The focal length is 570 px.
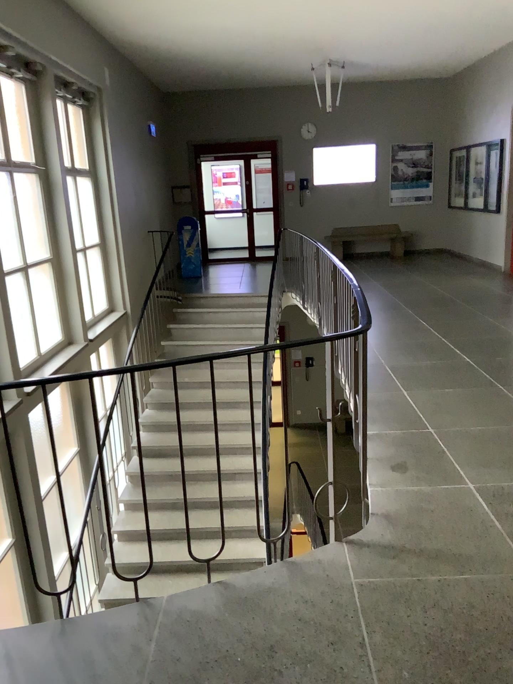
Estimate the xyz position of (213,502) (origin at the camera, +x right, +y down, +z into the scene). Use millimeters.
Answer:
(-161, 650, 2197)

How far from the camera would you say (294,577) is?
7.26 feet

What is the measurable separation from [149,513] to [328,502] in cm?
79

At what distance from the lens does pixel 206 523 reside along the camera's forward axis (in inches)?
86.4

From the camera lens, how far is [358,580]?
218 cm

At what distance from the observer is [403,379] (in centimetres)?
437

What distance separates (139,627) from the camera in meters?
1.98

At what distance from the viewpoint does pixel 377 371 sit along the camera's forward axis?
4.56m

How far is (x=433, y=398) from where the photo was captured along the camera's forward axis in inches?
157

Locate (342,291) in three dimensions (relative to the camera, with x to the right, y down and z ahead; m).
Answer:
(0.61, -0.31, 4.01)

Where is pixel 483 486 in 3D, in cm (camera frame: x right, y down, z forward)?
(113, 75, 280)

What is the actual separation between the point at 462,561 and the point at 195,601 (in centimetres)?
106

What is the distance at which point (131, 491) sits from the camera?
6.82 ft

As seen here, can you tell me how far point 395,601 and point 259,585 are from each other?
51 centimetres

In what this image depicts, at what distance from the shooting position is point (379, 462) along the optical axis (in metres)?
3.10

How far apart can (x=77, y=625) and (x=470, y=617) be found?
1377 mm
